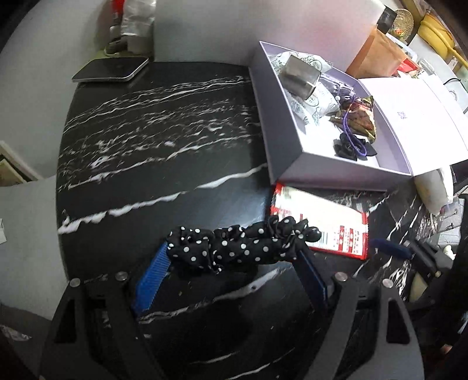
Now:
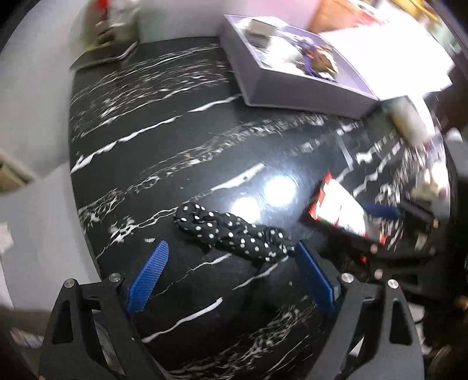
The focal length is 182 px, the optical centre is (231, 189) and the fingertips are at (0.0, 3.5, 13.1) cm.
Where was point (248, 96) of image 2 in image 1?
[273, 168]
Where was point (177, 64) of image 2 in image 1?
[191, 102]
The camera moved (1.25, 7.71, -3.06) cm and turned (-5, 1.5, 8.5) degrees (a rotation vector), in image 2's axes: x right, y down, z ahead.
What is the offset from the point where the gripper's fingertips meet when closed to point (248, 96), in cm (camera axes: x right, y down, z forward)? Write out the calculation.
Match in image 1: (273, 168)
Lens distortion: too large to triangulate
Estimated depth ≈ 19.8 cm
Right of the camera ≈ 2.0 cm
Down from the camera ≈ -11.3 cm
Offset = (right, down, depth) − fingertips = (2.0, -11.3, 19.8) − (0.0, 3.5, 13.1) = (2.0, -14.8, 6.7) cm
Would closing now pinch that exact spot? no
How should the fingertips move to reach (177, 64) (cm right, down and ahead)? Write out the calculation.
Match in image 1: (191, 102)
Lens distortion: too large to triangulate
Estimated depth ≈ 21.9 cm
Right of the camera ≈ -8.3 cm
Down from the camera ≈ -19.2 cm
Offset = (right, down, depth) − fingertips = (-8.3, -19.2, 21.9) − (0.0, 3.5, 13.1) = (-8.3, -22.7, 8.8) cm
Would closing now pinch that exact spot? no
